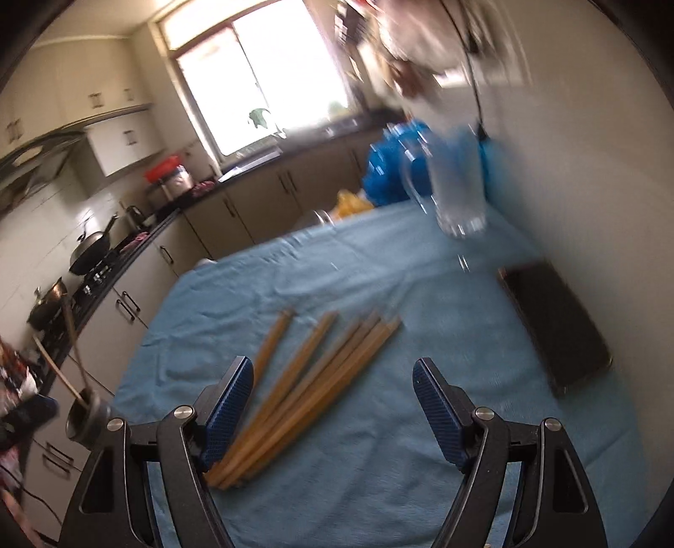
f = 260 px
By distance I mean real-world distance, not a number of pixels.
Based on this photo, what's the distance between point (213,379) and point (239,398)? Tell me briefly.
About 23.5cm.

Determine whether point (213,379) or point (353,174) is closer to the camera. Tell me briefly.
Looks like point (213,379).

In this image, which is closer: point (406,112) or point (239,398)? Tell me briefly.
I'd say point (239,398).

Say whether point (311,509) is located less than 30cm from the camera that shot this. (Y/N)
Y

